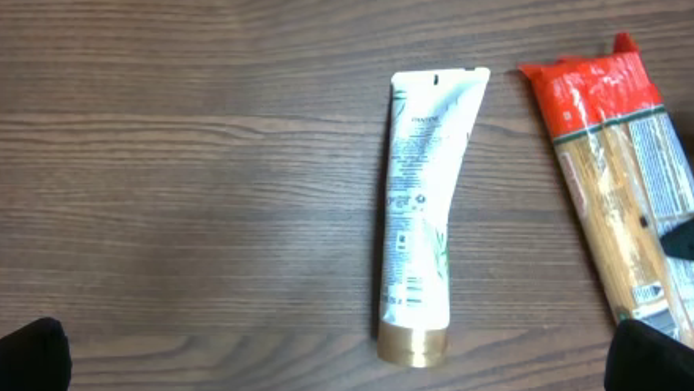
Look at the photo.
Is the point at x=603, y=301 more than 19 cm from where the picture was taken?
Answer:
yes
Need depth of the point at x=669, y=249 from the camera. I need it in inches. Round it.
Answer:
Close to 15 in.
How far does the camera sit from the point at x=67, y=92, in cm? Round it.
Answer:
It's about 37 cm away.
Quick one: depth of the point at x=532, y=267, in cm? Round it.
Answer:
Estimated at 41 cm.
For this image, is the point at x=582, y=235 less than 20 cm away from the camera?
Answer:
no
